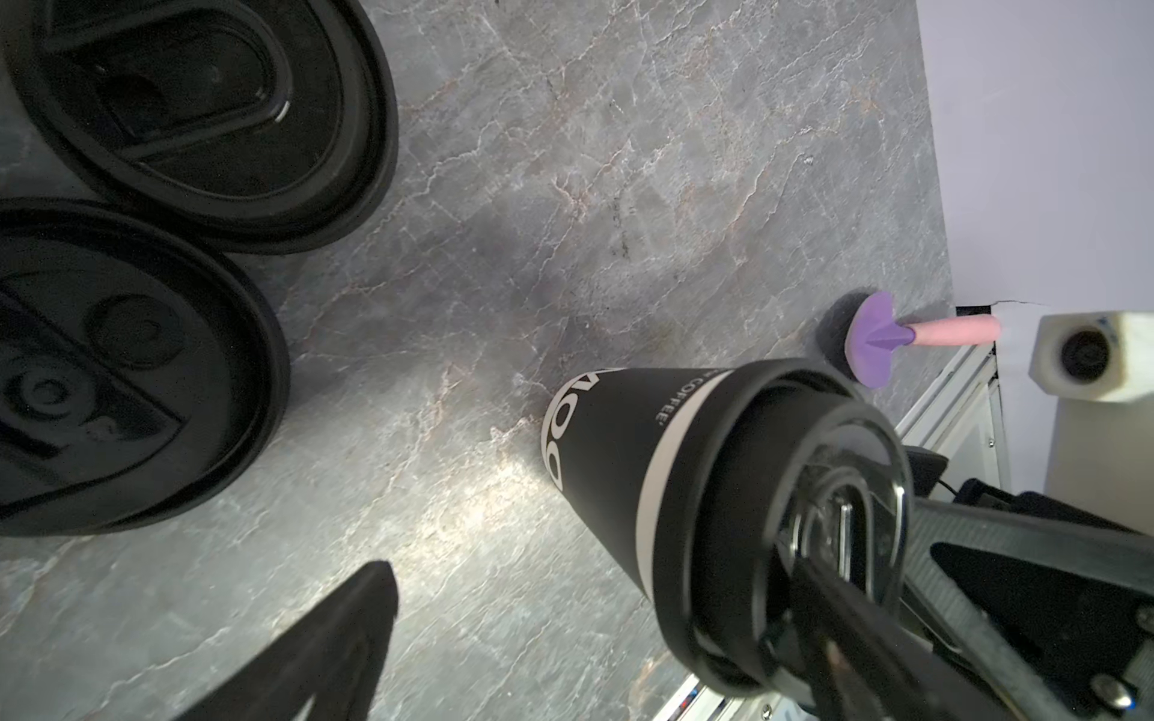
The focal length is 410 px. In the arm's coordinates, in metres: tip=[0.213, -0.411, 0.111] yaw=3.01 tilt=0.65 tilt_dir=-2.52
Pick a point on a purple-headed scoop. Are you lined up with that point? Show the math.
Purple-headed scoop: at (875, 337)
Where the gripper would land if lowered vertically: (472, 469)
Gap right in the image: about 0.309 m
Gap up in the image: about 0.054 m
Image right, in the arm's axes = (cos(yaw), sin(yaw)) = (cos(3.01), sin(3.01)) = (-0.991, 0.131)
Image up, in the arm's axes = (-sin(yaw), cos(yaw)) = (-0.131, -0.991)
Move = gap right * image right + gap up * image up = 0.309 * (-0.991, 0.131) + 0.054 * (-0.131, -0.991) = (-0.313, -0.013) m
Target = tip + move = (0.213, -0.411) + (-0.313, -0.013) = (-0.100, -0.424) m
Length of the move = sqrt((-0.313)^2 + (-0.013)^2) = 0.313 m
Lined up (within 0.02 m)? 0.313 >= 0.02, so no
